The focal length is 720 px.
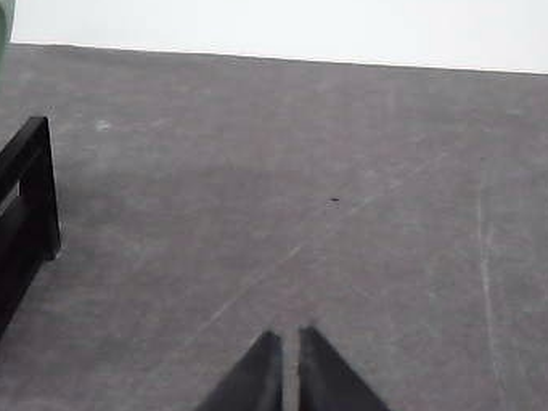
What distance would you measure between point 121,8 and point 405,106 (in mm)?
291

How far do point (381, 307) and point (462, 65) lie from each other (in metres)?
0.426

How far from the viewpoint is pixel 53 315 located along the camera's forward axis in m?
0.352

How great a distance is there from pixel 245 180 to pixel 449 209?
0.135 meters

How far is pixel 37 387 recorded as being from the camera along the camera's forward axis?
31.0 centimetres

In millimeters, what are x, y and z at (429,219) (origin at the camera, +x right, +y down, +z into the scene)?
(98, 9, 455)

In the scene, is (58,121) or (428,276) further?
(58,121)

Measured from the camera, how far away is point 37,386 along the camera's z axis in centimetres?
31.1

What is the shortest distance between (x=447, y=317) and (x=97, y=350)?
6.75 inches

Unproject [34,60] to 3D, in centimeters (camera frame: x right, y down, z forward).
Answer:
(-21.9, -13.3, 66.8)

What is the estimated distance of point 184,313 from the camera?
359mm

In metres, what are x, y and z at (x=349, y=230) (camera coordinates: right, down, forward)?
(0.046, 0.015, 0.437)

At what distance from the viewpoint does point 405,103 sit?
0.632 meters

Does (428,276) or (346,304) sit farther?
(428,276)

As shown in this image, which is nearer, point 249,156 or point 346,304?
point 346,304

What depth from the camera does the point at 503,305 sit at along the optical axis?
379mm

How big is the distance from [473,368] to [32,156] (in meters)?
0.230

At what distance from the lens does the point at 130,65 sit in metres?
0.671

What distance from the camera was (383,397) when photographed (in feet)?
1.036

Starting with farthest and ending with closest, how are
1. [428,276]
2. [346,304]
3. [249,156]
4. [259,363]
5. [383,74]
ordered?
[383,74]
[249,156]
[428,276]
[346,304]
[259,363]

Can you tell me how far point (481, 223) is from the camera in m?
0.454

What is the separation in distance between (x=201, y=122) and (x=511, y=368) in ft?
1.041

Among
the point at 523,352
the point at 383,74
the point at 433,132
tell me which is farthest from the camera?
the point at 383,74
